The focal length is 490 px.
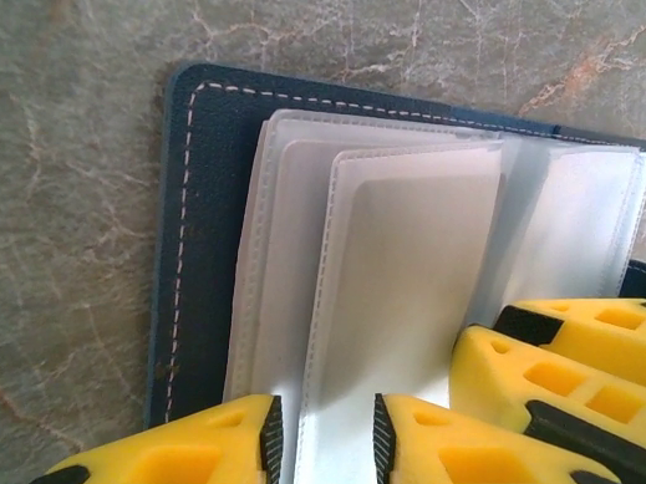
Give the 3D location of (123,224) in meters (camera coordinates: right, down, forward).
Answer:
(-0.032, -0.003, 0.077)

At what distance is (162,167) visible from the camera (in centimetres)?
7.6

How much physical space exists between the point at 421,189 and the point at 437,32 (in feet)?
0.11

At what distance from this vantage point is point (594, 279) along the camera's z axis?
0.16 metres

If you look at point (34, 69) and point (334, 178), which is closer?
point (34, 69)

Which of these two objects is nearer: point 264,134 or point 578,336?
point 264,134

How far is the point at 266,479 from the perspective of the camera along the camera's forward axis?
0.08 meters

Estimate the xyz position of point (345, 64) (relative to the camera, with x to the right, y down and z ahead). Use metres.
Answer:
(0.004, -0.033, 0.090)

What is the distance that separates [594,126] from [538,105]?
0.03m

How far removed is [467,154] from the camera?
10.5 centimetres

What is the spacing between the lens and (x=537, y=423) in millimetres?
89

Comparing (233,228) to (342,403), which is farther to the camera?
(342,403)

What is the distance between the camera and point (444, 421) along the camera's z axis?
0.255 ft

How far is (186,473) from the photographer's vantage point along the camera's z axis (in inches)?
2.86

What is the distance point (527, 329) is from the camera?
0.13m

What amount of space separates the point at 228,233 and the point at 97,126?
0.085 feet

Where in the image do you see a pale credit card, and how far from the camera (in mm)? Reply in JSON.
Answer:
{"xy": [421, 271], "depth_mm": 108}
